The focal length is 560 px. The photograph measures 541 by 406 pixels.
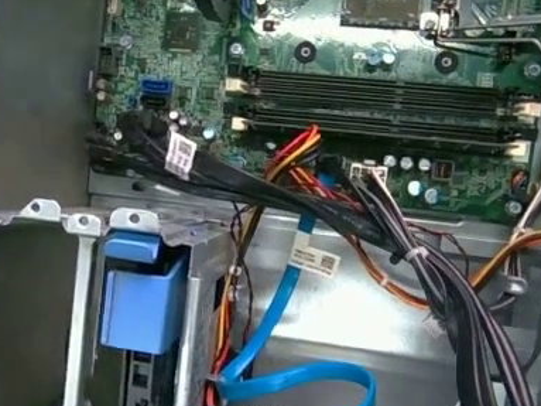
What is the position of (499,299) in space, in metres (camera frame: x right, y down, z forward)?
(0.111, 0.047, 0.288)

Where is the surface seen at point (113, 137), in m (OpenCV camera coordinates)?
(-0.090, -0.037, 0.315)

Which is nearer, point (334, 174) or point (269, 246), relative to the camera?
point (334, 174)

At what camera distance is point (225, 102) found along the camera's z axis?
303 mm

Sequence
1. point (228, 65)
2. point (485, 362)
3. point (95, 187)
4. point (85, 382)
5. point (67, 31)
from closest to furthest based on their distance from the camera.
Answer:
point (85, 382)
point (485, 362)
point (67, 31)
point (228, 65)
point (95, 187)

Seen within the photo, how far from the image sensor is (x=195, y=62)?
32.3cm

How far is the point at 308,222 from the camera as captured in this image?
27.4cm

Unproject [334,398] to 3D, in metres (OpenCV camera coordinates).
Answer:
(0.037, 0.116, 0.338)

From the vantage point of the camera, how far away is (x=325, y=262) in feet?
0.91

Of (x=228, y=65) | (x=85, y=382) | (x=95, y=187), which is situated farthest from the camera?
(x=95, y=187)

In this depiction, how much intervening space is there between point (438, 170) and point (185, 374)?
181mm

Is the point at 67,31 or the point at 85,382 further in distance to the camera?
the point at 67,31

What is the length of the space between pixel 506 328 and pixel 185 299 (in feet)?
0.53

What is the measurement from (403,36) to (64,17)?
7.03 inches

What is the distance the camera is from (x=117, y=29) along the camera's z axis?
32.6 cm

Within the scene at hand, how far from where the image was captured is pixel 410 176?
1.027 ft

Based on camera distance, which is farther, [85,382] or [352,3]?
[352,3]

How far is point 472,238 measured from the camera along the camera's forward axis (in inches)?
12.45

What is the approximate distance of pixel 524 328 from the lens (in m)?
0.27

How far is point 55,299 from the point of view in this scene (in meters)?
0.30

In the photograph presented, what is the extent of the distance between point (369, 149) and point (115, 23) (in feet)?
0.54

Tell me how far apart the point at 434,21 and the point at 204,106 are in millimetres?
132

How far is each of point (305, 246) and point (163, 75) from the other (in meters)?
0.13
